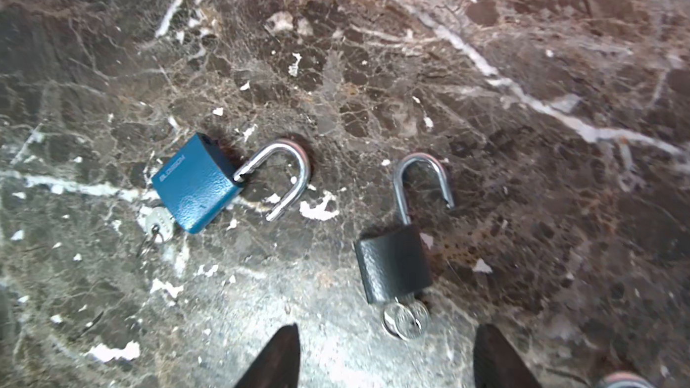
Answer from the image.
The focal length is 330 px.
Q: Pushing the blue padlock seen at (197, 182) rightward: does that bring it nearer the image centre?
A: yes
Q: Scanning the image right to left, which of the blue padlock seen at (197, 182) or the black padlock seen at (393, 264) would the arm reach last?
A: the blue padlock
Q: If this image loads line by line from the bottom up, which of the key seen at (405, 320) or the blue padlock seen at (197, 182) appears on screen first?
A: the key
